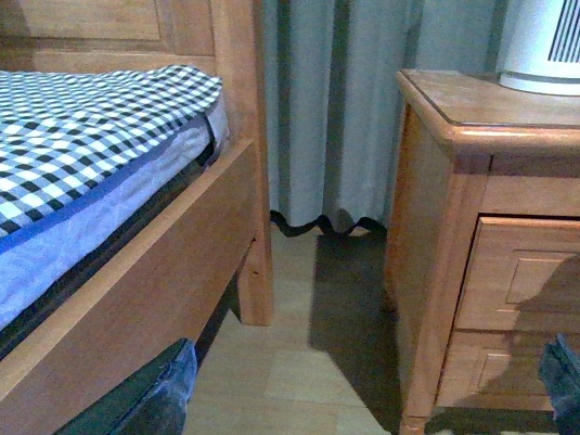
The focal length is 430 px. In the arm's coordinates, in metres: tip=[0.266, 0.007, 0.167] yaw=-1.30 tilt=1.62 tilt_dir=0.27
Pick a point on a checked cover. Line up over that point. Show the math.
Checked cover: pixel (59, 132)
Going straight down, the gripper lands: below the picture
Offset right in the picture ≈ -0.223 m
Offset up in the picture ≈ 0.271 m
Picture right, in the arm's axes = (cos(yaw), sin(yaw)) = (cos(-1.30), sin(-1.30)) = (0.267, -0.964)
Picture up, in the arm's axes = (-sin(yaw), cos(yaw)) = (0.964, 0.267)
Move = offset right × picture right + offset up × picture up = -0.223 × (0.267, -0.964) + 0.271 × (0.964, 0.267) = (0.202, 0.287) m
Target = tip + move = (0.266, 0.007) + (0.202, 0.287) = (0.468, 0.294) m
Length of the move = √(0.202² + 0.287²) = 0.351 m
Lined up before moving (within 0.02 m)? 0.351 ≥ 0.02, so no
